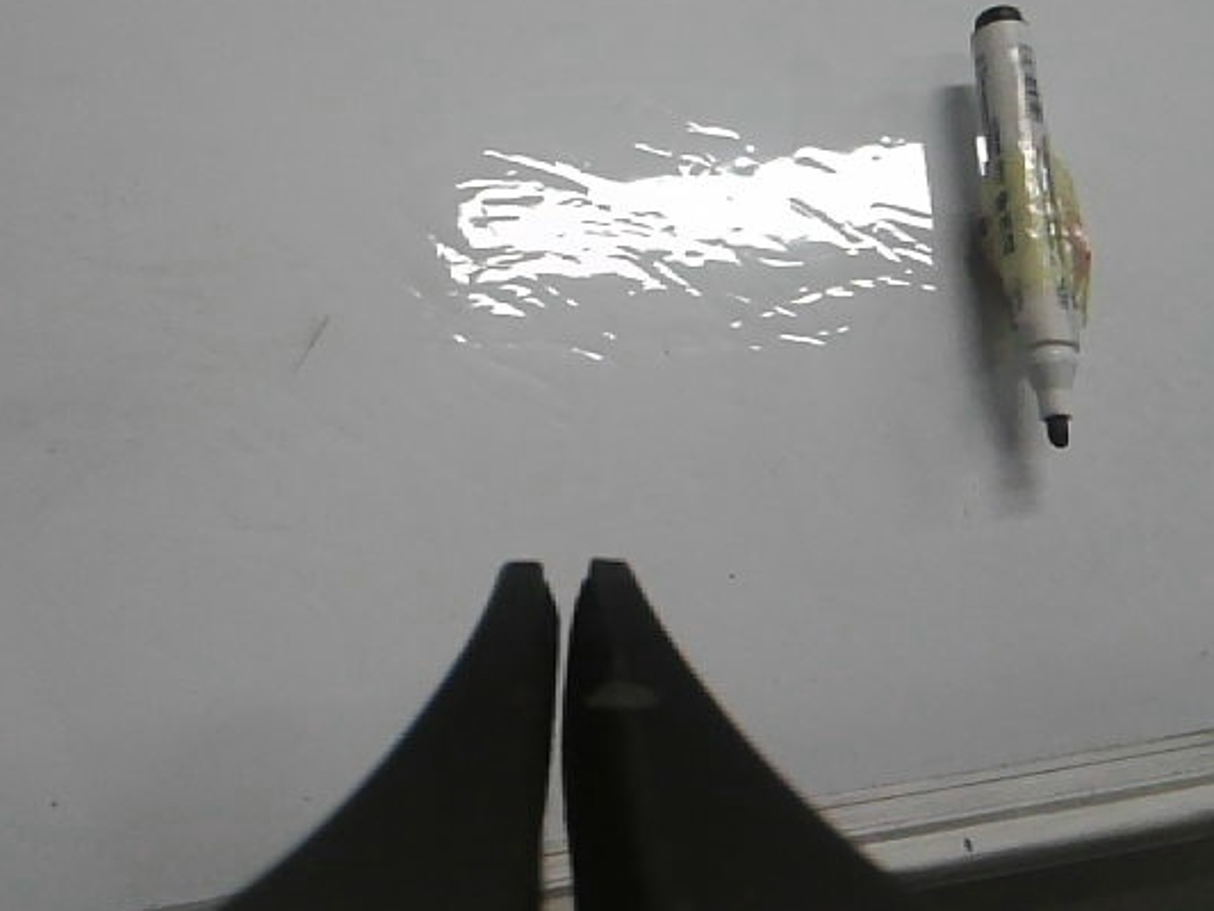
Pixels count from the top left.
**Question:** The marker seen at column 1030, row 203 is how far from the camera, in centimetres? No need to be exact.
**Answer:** approximately 30 cm

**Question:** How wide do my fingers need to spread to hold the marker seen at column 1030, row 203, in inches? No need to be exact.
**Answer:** approximately 1 in

